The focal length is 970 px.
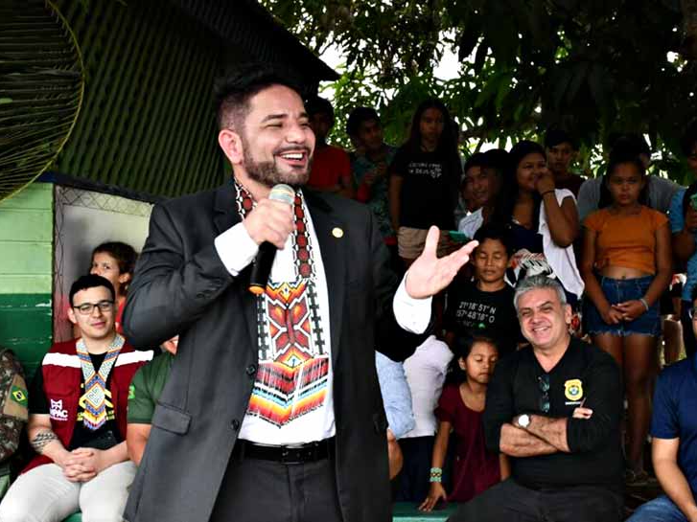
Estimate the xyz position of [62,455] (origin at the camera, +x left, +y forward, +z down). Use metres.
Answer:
(1.40, 4.80, 0.95)

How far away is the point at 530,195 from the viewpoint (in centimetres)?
595

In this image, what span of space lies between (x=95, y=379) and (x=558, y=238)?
107 inches

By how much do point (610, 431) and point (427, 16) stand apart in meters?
6.15

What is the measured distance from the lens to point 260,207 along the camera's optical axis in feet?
6.75

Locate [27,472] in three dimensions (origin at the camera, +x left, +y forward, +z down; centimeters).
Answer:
(156, 475, 103)

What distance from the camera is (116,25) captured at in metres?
5.81

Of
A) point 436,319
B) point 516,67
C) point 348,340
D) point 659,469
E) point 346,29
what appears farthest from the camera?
point 346,29

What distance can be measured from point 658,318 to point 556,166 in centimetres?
122

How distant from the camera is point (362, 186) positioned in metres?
7.14

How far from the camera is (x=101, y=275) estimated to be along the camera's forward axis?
5.52m

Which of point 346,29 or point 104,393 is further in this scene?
point 346,29

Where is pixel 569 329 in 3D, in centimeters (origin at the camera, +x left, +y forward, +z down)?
(-120, 527, 38)

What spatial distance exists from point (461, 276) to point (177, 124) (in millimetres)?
2448

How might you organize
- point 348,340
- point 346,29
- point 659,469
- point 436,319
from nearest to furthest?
point 348,340 < point 659,469 < point 436,319 < point 346,29

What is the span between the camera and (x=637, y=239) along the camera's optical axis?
5660 millimetres

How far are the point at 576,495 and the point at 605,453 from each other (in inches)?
9.3

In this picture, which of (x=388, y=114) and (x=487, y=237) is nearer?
(x=487, y=237)

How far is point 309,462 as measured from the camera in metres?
2.29

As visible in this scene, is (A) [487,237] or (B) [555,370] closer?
(B) [555,370]

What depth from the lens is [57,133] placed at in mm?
5120

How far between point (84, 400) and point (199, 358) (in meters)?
2.95

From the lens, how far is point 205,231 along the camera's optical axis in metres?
2.38
